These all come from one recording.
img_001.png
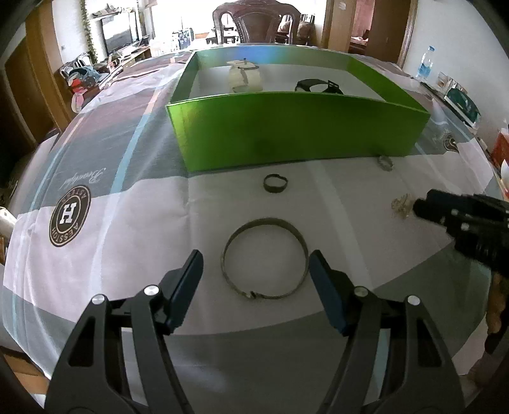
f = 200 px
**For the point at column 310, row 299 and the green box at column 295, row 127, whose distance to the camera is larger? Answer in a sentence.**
Checking the point at column 310, row 299 against the green box at column 295, row 127, the farther from the camera turns out to be the green box at column 295, row 127.

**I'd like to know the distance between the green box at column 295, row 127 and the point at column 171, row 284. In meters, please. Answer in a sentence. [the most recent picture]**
From the green box at column 295, row 127 to the point at column 171, row 284 it is 0.142 m.

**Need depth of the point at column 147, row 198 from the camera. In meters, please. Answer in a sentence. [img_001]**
In camera coordinates, the point at column 147, row 198 has a depth of 0.157 m.

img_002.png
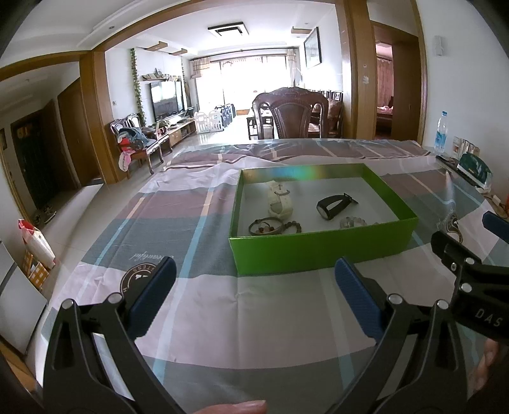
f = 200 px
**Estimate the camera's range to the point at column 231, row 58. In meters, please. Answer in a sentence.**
Measured from the camera, the point at column 231, row 58 is 4.640 m away.

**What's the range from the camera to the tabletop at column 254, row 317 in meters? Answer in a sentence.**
The tabletop at column 254, row 317 has a depth from the camera of 0.207 m.

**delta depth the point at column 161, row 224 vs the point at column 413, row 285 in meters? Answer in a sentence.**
Seen from the camera, the point at column 161, row 224 lies further off than the point at column 413, row 285 by about 0.184 m.

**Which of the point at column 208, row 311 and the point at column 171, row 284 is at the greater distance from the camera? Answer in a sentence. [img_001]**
Between the point at column 208, row 311 and the point at column 171, row 284, the more distant from the lens is the point at column 208, row 311.

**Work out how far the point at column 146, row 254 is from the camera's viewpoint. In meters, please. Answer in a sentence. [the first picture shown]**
The point at column 146, row 254 is at a depth of 0.129 m.

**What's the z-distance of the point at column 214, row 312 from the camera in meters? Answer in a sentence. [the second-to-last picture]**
The camera depth at the point at column 214, row 312 is 0.110 m.

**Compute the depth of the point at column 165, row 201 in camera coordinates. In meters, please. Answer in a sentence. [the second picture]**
The distance from the camera to the point at column 165, row 201 is 0.456 m.

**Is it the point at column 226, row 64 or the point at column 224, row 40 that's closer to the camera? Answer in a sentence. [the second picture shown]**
For the point at column 226, row 64 versus the point at column 224, row 40, closer to the camera is the point at column 224, row 40.

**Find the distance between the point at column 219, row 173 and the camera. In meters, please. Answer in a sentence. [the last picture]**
The distance from the camera to the point at column 219, row 173 is 0.559 m.

